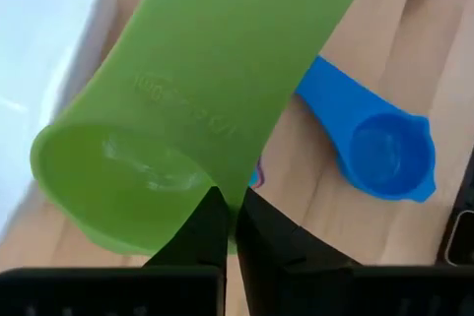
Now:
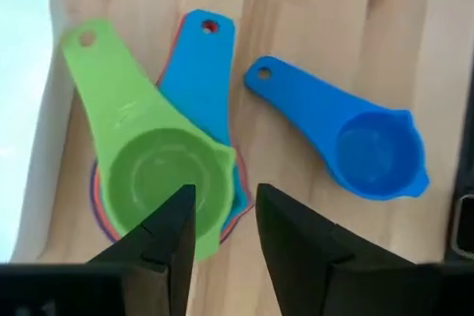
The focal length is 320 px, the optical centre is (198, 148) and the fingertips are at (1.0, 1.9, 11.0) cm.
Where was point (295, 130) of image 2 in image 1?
[313, 121]
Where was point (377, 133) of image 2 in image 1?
[392, 136]
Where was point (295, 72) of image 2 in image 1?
[324, 64]
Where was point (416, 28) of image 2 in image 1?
[446, 40]
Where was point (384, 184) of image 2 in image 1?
[391, 184]
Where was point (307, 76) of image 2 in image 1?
[335, 70]
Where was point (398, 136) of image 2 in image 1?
[412, 141]
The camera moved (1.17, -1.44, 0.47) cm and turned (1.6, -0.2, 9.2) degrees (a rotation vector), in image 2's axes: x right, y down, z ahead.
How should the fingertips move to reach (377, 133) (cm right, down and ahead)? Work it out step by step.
Match in image 1: (392, 136)
Lens distortion: small
With the camera's turn undone = (392, 136) rotated by (-1.6, 0.2, -9.2) degrees = (389, 114)
Shift in y = 114 − 133 = -19 px
Pixels from centre = 114 − 148 = -34 px
Depth = (focal length × move down − pixels from centre × move ahead) ÷ shift = (320 × (-1.44) − (-34) × 0.47) ÷ (-19) = (-460.8 − (-15.98)) ÷ (-19) = -444.82 ÷ (-19) = 23.4 cm
Right of the camera = (x − centre x) × depth ÷ focal length = (377 − 198) × 23.4 ÷ 320 = 13.1 cm
Down from the camera = (y − centre y) × depth ÷ focal length = (133 − 148) × 23.4 ÷ 320 = -1.1 cm
From the fingertips = (right, down, depth) − fingertips = (13.1, -1.1, 23.4) − (1.0, 1.9, 11.0) = (12.1, -3.0, 12.4) cm
Would closing now pinch that exact spot? no
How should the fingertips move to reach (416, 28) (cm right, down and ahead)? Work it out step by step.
Match in image 1: (446, 40)
Lens distortion: small
With the camera's turn undone = (446, 40) rotated by (-1.6, 0.2, -9.2) degrees = (426, 12)
Shift in y = 12 − 28 = -16 px
Pixels from centre = 12 − 148 = -136 px
Depth = (focal length × move down − pixels from centre × move ahead) ÷ shift = (320 × (-1.44) − (-136) × 0.47) ÷ (-16) = (-460.8 − (-63.92)) ÷ (-16) = -396.88 ÷ (-16) = 24.8 cm
Right of the camera ≈ 17.1 cm
Down from the camera ≈ -9.4 cm
From the fingertips = (right, down, depth) − fingertips = (17.1, -9.4, 24.8) − (1.0, 1.9, 11.0) = (16.1, -11.3, 13.8) cm
Would closing now pinch that exact spot? no
